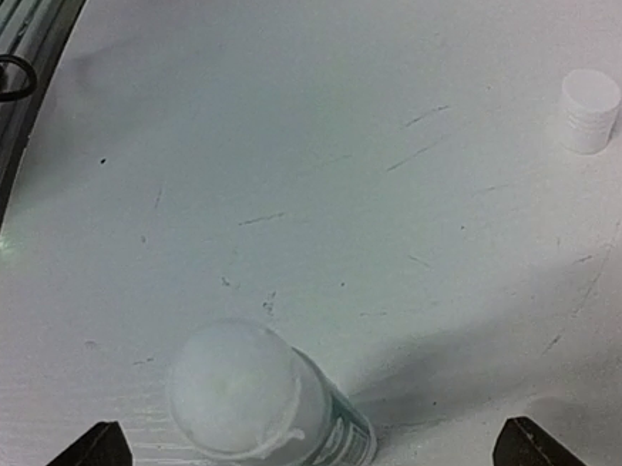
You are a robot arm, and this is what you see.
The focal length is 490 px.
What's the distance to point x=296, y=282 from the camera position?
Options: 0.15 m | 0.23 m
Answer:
0.15 m
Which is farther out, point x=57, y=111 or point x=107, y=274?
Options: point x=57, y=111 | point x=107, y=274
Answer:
point x=57, y=111
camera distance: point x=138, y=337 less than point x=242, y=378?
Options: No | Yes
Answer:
No
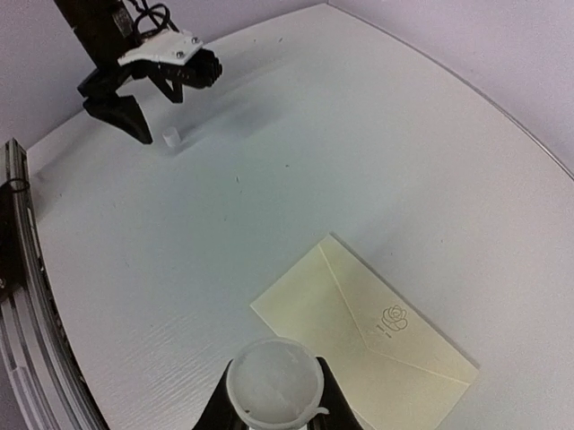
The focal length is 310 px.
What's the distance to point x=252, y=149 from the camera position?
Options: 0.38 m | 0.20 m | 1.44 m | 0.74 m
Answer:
0.38 m
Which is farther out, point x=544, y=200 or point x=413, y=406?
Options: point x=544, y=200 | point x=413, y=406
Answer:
point x=544, y=200
